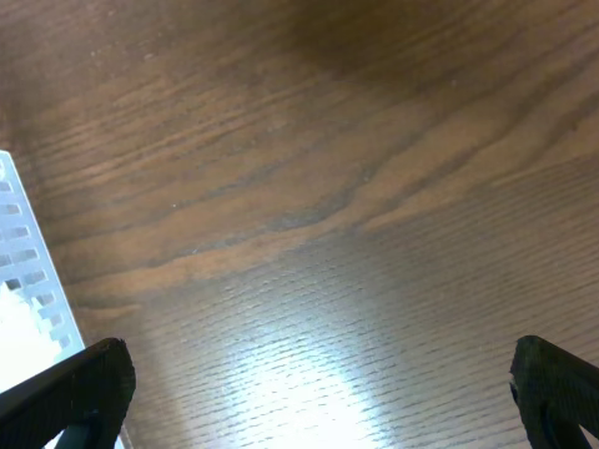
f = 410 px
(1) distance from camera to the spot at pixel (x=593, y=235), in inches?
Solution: Roughly 8.5 in.
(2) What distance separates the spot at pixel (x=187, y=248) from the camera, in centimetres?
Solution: Roughly 24.2 cm.
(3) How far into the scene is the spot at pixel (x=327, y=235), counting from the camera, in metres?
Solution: Roughly 0.232 m.
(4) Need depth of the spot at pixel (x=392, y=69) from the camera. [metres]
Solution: Roughly 0.219 m.
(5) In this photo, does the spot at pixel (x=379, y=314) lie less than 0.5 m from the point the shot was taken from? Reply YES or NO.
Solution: YES.
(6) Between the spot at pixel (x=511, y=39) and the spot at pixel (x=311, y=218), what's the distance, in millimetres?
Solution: Roughly 145 mm.
